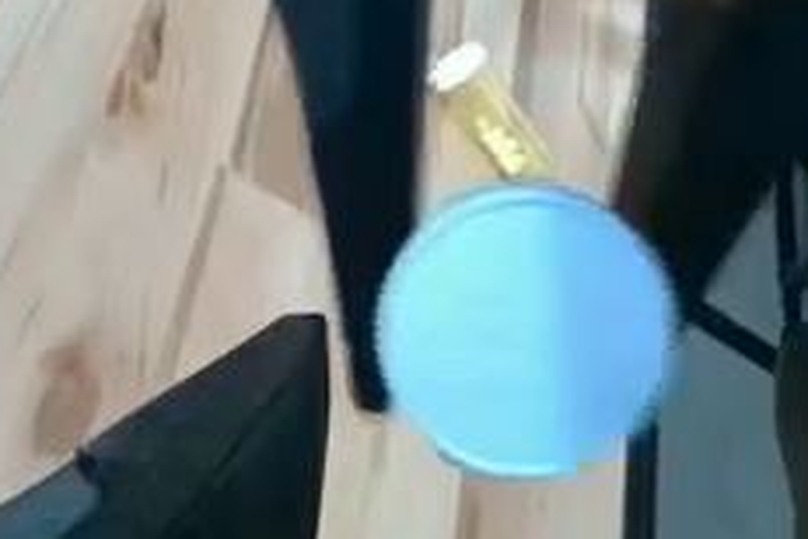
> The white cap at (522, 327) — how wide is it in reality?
Approximately 2.6 centimeters.
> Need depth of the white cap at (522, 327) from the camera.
Approximately 10.1 centimeters.
